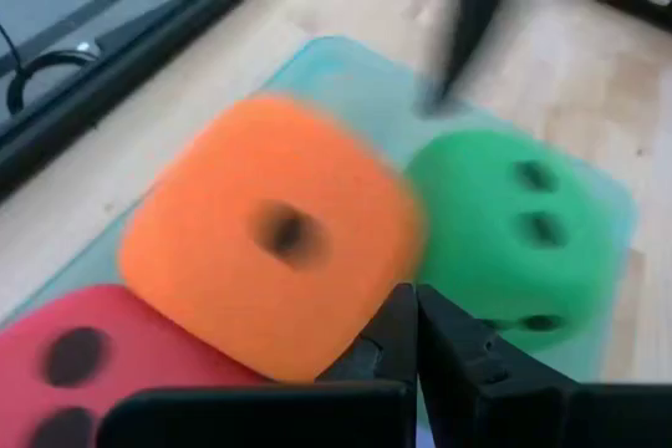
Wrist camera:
In a selfie-style mirrored version of this photo, is the green die near (522,237) on the left side?
yes
When the orange die near (274,237) and the green die near (522,237) are slid together sideways, which edge of the green die near (522,237) makes contact, left or right?
left
Which side of the orange die near (274,237) is its near side to the gripper, left or right, as the camera sees it?
right
